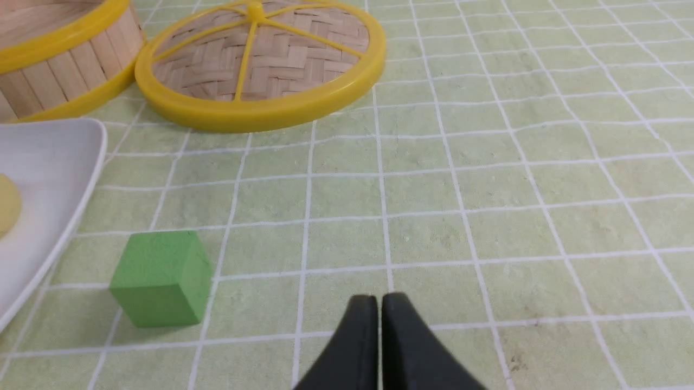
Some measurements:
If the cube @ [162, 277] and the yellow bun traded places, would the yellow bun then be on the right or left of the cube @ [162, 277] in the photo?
right
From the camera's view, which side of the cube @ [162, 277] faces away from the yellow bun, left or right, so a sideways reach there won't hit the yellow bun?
right
